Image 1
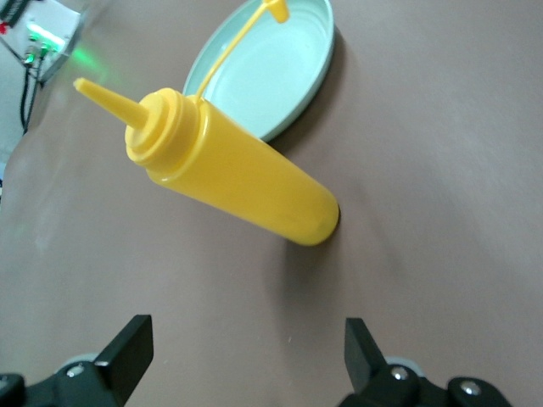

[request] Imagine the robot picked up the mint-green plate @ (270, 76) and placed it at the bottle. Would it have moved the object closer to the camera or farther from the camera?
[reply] closer
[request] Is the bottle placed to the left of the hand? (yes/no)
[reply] yes
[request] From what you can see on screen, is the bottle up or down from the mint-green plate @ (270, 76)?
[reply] down
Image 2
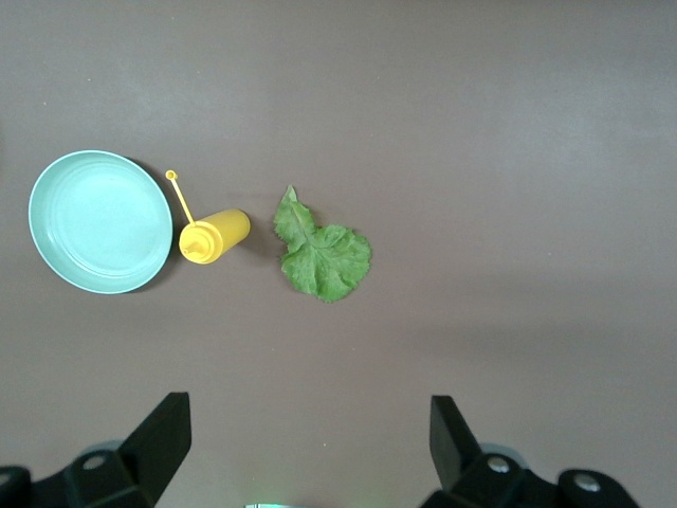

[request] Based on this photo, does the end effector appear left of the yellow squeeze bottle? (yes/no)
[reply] no
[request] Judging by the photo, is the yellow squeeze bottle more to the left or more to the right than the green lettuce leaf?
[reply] left
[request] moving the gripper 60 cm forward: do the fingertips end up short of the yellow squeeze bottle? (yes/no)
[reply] no
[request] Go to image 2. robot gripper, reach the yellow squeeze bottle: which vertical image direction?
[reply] up
